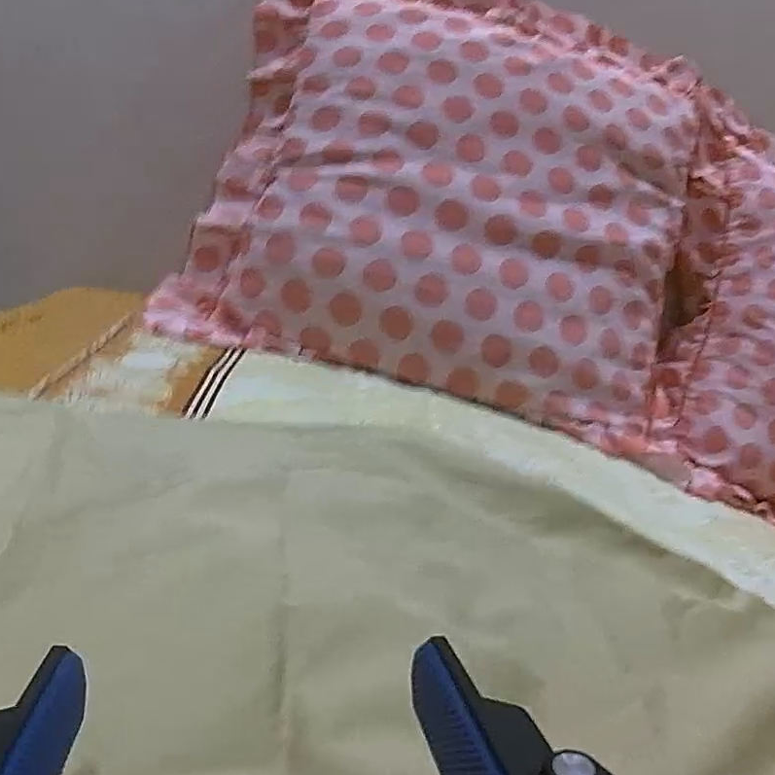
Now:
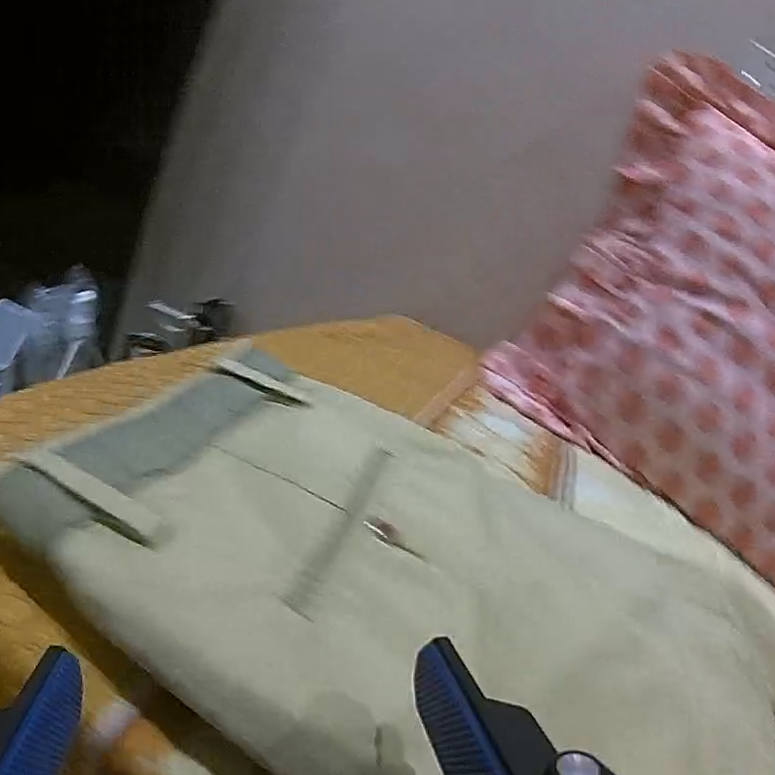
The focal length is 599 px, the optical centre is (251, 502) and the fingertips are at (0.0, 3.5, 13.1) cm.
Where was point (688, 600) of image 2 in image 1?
[326, 466]
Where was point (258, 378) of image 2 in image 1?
out of view
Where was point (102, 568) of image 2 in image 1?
out of view
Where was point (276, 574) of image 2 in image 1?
out of view
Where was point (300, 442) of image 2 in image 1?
out of view
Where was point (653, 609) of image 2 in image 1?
[259, 487]
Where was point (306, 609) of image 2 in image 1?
out of view
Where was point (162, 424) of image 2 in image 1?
out of view
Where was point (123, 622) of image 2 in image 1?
out of view
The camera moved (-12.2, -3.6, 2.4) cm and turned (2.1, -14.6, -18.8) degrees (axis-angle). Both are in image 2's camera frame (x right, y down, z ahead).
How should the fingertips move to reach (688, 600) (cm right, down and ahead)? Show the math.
Same point in image 1: (326, 466)
Lens distortion: too large to triangulate
Estimated depth ≈ 25.7 cm
Right of the camera ≈ 23.7 cm
Down from the camera ≈ 5.3 cm
From the fingertips = (right, down, depth) − fingertips = (23.7, 5.3, 25.7) − (0.0, 3.5, 13.1) = (23.7, 1.8, 12.6) cm
Between the fingers? no
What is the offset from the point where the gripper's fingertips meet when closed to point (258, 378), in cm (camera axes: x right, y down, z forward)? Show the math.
Same point in image 1: out of view, so can't triangulate
Estimated depth ≈ 30.1 cm
Right of the camera = (x − centre x) × depth ÷ focal length = (258 − 251) × 30.1 ÷ 599 = 0.4 cm
Down from the camera = (y − centre y) × depth ÷ focal length = (378 − 502) × 30.1 ÷ 599 = -6.2 cm
From the fingertips = (right, down, depth) − fingertips = (0.4, -6.2, 30.1) − (0.0, 3.5, 13.1) = (0.4, -9.7, 17.0) cm
Between the fingers? no
